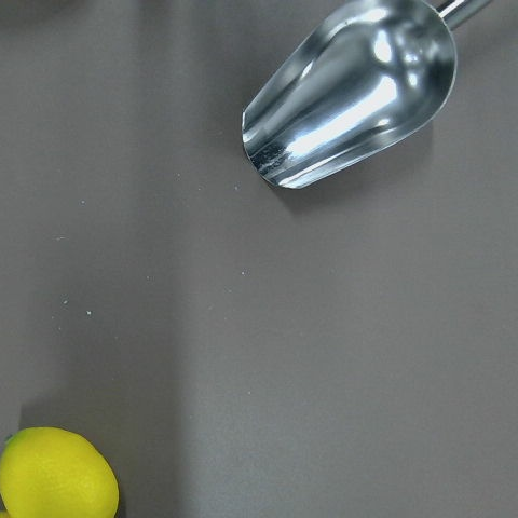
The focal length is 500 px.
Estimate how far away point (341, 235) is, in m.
0.363
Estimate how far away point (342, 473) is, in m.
0.357
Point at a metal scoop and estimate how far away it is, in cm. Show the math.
Location: (353, 91)
Edge pixels: (316, 29), (417, 130)
Apparent span = sqrt((417 - 316)^2 + (130 - 29)^2) = 143 px
Actual span: about 9.6 cm
Distance from the camera = focal length * actual span / apparent span = 500 * 9.6 / 143 = 33.6 cm
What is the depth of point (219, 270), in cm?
36.7
